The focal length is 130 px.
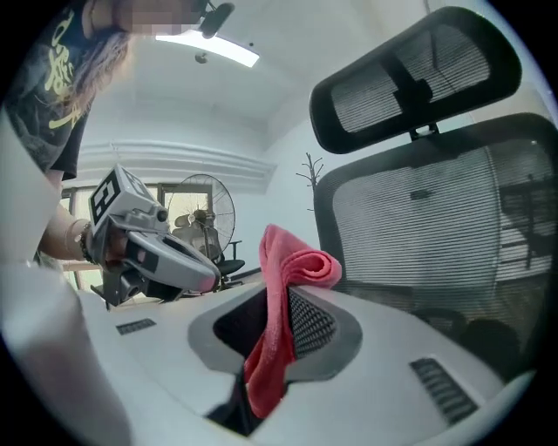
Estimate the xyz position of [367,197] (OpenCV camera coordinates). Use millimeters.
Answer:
(176, -46, 237)

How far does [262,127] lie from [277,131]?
0.631m

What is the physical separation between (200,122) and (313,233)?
2800mm

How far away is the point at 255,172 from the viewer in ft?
8.868

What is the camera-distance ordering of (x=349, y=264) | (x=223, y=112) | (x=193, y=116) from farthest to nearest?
(x=223, y=112), (x=193, y=116), (x=349, y=264)

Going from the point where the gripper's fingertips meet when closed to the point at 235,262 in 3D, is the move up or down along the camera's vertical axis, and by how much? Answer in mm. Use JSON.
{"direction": "down", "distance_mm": 559}

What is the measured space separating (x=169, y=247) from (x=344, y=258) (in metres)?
0.290

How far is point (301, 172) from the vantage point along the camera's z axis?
6.568 feet

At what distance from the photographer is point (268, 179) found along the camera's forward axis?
272.0 cm

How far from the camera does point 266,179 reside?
2783 mm

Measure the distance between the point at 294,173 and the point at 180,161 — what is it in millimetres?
1858

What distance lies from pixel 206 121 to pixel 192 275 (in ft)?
9.720

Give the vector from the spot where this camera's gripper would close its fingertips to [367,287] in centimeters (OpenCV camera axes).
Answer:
(16.7, 7.3, 9.4)

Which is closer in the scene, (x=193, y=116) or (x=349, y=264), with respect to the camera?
(x=349, y=264)

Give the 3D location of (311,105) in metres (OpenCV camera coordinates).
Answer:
(0.055, -0.201, 0.185)

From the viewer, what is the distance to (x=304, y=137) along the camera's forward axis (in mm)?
1889

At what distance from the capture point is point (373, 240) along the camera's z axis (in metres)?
0.216

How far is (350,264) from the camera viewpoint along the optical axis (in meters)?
0.239

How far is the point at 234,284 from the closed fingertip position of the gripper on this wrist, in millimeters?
2060

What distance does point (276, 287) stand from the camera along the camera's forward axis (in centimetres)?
9.2

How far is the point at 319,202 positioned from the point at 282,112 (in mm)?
2934

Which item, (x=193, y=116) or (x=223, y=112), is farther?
(x=223, y=112)

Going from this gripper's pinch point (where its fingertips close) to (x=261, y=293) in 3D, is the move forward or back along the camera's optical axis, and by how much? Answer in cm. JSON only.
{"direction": "back", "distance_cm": 2.2}

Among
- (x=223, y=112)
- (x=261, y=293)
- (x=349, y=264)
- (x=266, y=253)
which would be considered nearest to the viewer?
(x=261, y=293)

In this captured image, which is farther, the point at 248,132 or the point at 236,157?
the point at 248,132

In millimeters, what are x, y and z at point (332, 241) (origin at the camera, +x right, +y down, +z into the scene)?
(115, 49, 278)

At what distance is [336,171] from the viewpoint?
293mm
